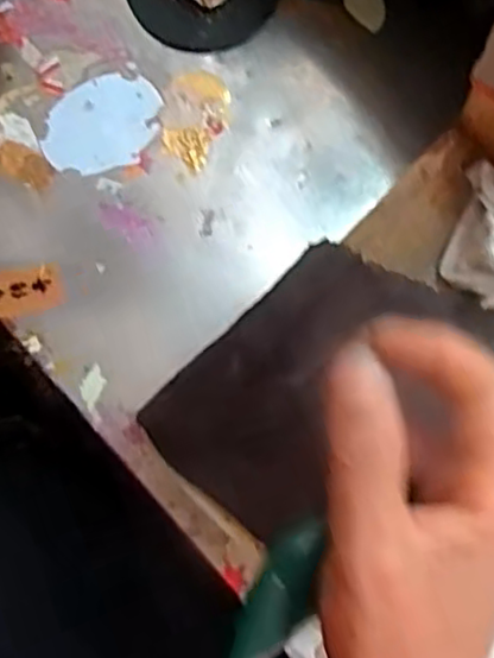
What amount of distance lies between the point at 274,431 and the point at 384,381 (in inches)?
5.52

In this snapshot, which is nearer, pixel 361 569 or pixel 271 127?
pixel 361 569

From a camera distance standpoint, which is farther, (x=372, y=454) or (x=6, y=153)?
(x=6, y=153)

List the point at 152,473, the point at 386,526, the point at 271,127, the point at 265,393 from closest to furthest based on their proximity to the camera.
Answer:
the point at 386,526
the point at 265,393
the point at 152,473
the point at 271,127

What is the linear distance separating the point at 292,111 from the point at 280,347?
6.19 inches

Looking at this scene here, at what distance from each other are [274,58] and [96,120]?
0.11 meters

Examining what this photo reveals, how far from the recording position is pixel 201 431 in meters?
0.37

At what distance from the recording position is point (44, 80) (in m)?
0.47

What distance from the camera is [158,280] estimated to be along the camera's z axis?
44.5 centimetres

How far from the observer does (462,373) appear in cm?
25.0

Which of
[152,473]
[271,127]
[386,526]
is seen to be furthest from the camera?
[271,127]

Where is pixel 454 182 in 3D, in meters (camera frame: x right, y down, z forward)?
(0.108, -0.076, 0.415)

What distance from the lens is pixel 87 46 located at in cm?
47.1

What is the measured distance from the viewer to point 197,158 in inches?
18.01

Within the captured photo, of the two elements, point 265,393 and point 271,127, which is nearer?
point 265,393

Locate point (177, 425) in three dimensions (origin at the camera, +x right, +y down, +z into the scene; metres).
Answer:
(-0.032, 0.044, 0.375)

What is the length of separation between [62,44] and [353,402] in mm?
332

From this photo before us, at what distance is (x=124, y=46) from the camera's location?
470mm

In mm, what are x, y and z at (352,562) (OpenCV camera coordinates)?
(30, 67, 234)

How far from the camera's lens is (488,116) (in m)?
0.38

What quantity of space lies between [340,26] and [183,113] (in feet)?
0.35

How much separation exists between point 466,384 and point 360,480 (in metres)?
0.05

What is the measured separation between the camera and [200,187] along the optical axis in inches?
17.81
